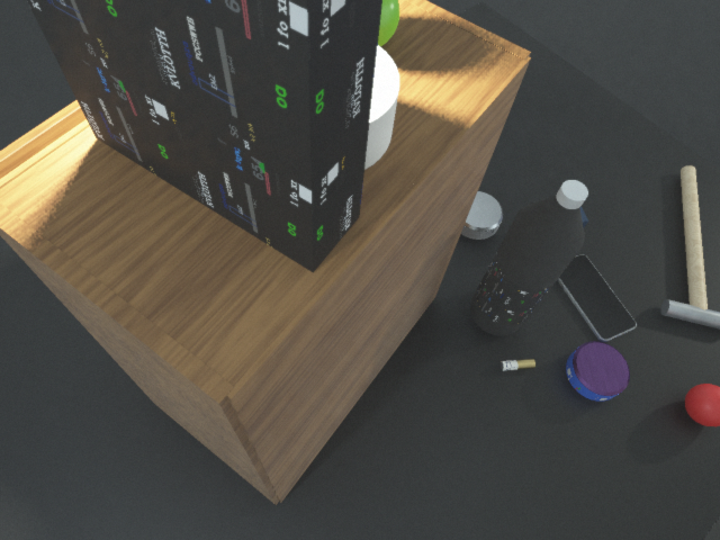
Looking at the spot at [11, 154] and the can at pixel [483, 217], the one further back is the can at pixel [483, 217].
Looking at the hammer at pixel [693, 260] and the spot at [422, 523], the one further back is the hammer at pixel [693, 260].
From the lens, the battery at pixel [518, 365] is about 82cm away.
